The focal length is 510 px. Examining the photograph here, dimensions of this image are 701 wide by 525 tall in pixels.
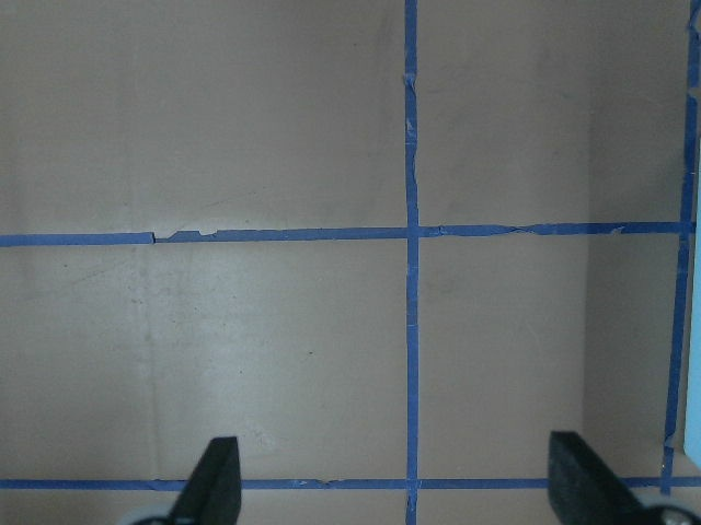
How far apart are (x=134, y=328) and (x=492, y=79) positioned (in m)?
0.389

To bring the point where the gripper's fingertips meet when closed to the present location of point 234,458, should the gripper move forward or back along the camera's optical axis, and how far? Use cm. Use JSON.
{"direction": "back", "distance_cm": 2.0}

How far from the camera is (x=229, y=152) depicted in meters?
0.446

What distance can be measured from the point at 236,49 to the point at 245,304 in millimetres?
222

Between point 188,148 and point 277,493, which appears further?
point 277,493

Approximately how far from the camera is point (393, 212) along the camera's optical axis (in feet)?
1.476

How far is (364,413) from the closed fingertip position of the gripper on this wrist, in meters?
0.327

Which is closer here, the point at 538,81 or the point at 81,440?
the point at 538,81

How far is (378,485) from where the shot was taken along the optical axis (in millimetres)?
486

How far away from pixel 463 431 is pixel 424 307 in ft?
0.407

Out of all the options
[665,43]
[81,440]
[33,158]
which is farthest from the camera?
[81,440]

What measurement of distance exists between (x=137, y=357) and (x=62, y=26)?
0.978 ft

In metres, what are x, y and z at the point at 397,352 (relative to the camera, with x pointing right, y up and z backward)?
(0.041, -0.083, -0.467)

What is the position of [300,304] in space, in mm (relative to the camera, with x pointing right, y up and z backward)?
(-47, -38, -464)

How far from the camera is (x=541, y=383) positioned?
46.7cm

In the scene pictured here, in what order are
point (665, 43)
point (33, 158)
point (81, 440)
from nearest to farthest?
point (665, 43) → point (33, 158) → point (81, 440)

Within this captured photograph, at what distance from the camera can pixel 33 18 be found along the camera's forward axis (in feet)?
1.426

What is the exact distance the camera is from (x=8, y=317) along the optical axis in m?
0.473

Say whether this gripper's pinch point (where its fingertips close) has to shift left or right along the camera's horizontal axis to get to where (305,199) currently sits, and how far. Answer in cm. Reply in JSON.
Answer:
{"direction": "left", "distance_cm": 5.4}

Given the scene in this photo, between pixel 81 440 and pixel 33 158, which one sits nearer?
pixel 33 158

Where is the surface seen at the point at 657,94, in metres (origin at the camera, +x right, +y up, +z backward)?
(0.258, 0.143, -0.429)

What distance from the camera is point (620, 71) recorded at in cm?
42.8

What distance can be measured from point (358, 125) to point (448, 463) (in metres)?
0.323

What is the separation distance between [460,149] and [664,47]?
18.8cm

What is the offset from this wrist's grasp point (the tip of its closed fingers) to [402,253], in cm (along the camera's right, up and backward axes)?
(3.3, 6.6, -29.4)

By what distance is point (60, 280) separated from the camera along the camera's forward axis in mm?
467

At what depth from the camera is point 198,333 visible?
0.470 m
